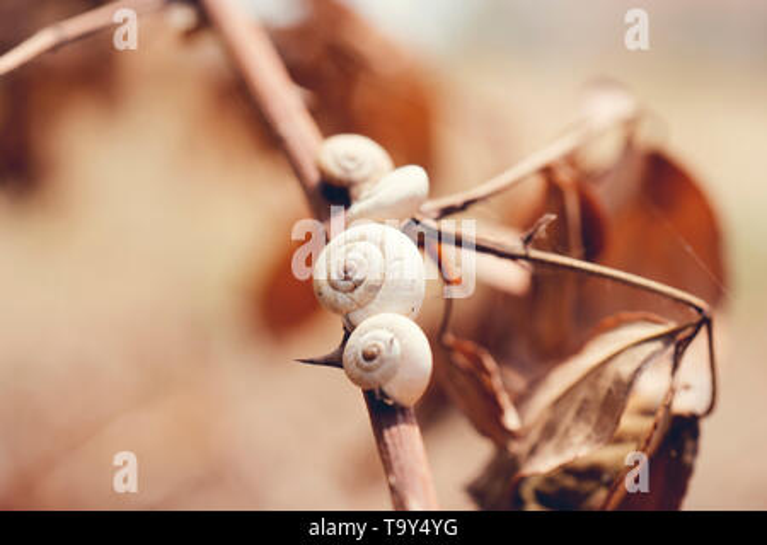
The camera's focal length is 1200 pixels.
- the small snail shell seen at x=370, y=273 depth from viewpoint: 14.2 cm
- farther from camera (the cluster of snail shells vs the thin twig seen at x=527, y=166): the thin twig
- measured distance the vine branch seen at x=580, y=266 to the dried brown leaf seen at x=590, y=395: 2.0 cm
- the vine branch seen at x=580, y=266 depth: 15.3 cm
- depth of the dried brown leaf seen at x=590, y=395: 16.3 cm
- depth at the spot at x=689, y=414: 16.4 cm
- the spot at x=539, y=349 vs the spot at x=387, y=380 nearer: the spot at x=387, y=380
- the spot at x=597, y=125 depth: 22.5 cm
